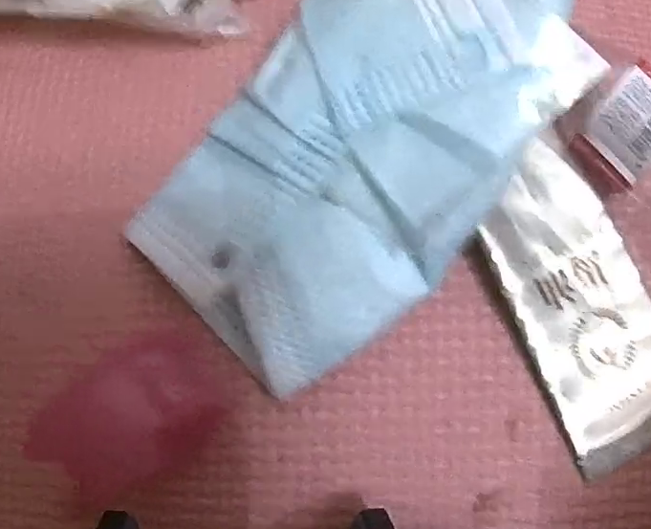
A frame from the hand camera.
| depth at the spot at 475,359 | 13 centimetres |
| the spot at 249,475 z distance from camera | 13 centimetres |
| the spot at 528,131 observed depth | 11 centimetres |
